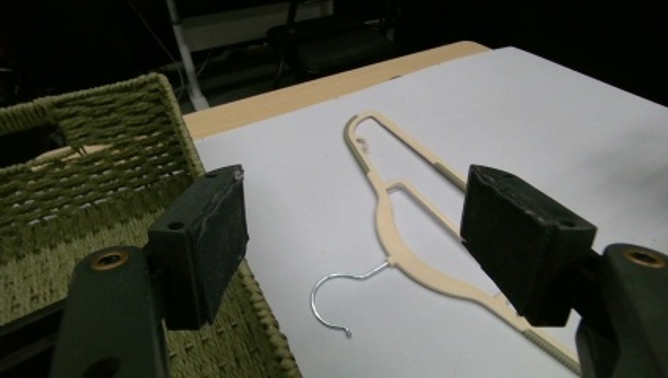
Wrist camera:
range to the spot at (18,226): 31.6 centimetres.
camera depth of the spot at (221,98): 181.8 centimetres.
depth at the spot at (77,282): 6.1 centimetres.
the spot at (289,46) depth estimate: 117.6 centimetres.
